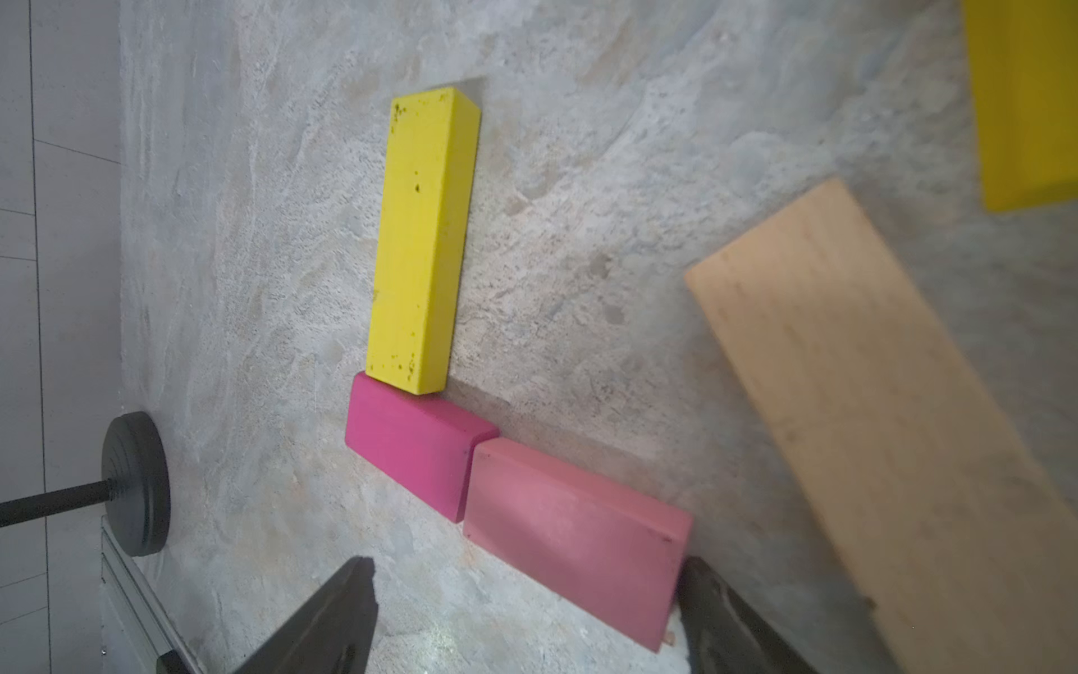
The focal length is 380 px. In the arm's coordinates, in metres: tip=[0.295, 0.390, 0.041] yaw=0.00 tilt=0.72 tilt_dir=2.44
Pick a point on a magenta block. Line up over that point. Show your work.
Magenta block: at (408, 445)
Spot straight below the gripper: (544, 554)
Gap right in the picture ≈ -0.054 m
Gap up in the picture ≈ 0.020 m
Picture right, in the arm's axes = (cos(yaw), sin(yaw)) = (cos(0.00), sin(0.00)) = (1.000, 0.000)
Picture up, in the arm's axes = (-sin(yaw), cos(yaw)) = (0.000, 1.000)
Move = gap right × picture right + gap up × picture up = -0.054 × (1.000, 0.000) + 0.020 × (0.000, 1.000) = (-0.054, 0.020) m
Target = tip + move = (0.295, 0.390) + (-0.054, 0.020) = (0.241, 0.410) m
Length of the move = √((-0.054)² + 0.020²) = 0.058 m
Lined up before moving (within 0.02 m)? 0.058 ≥ 0.02, so no
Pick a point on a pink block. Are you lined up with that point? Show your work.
Pink block: at (576, 543)
Spot straight below the gripper: (544, 554)
Gap right in the picture ≈ 0.009 m
Gap up in the picture ≈ 0.005 m
Picture right, in the arm's axes = (cos(yaw), sin(yaw)) = (cos(0.00), sin(0.00)) = (1.000, 0.000)
Picture up, in the arm's axes = (-sin(yaw), cos(yaw)) = (0.000, 1.000)
Move = gap right × picture right + gap up × picture up = 0.009 × (1.000, 0.000) + 0.005 × (0.000, 1.000) = (0.009, 0.005) m
Target = tip + move = (0.295, 0.390) + (0.009, 0.005) = (0.304, 0.395) m
Length of the move = √(0.009² + 0.005²) = 0.010 m
Lined up (within 0.02 m)? 0.010 < 0.02, so yes
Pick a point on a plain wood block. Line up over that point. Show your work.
Plain wood block: at (874, 419)
Spot straight below the gripper: (544, 554)
Gap right in the picture ≈ 0.066 m
Gap up in the picture ≈ 0.041 m
Picture right, in the arm's axes = (cos(yaw), sin(yaw)) = (cos(0.00), sin(0.00)) = (1.000, 0.000)
Picture up, in the arm's axes = (-sin(yaw), cos(yaw)) = (0.000, 1.000)
Move = gap right × picture right + gap up × picture up = 0.066 × (1.000, 0.000) + 0.041 × (0.000, 1.000) = (0.066, 0.041) m
Target = tip + move = (0.295, 0.390) + (0.066, 0.041) = (0.361, 0.431) m
Length of the move = √(0.066² + 0.041²) = 0.078 m
Lined up before moving (within 0.02 m)? 0.078 ≥ 0.02, so no
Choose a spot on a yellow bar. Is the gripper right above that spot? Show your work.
Yellow bar: at (419, 245)
Spot straight below the gripper: (544, 554)
Gap right in the picture ≈ -0.047 m
Gap up in the picture ≈ 0.083 m
Picture right, in the arm's axes = (cos(yaw), sin(yaw)) = (cos(0.00), sin(0.00)) = (1.000, 0.000)
Picture up, in the arm's axes = (-sin(yaw), cos(yaw)) = (0.000, 1.000)
Move = gap right × picture right + gap up × picture up = -0.047 × (1.000, 0.000) + 0.083 × (0.000, 1.000) = (-0.047, 0.083) m
Target = tip + move = (0.295, 0.390) + (-0.047, 0.083) = (0.248, 0.473) m
Length of the move = √((-0.047)² + 0.083²) = 0.095 m
Lined up (within 0.02 m)? 0.095 ≥ 0.02, so no
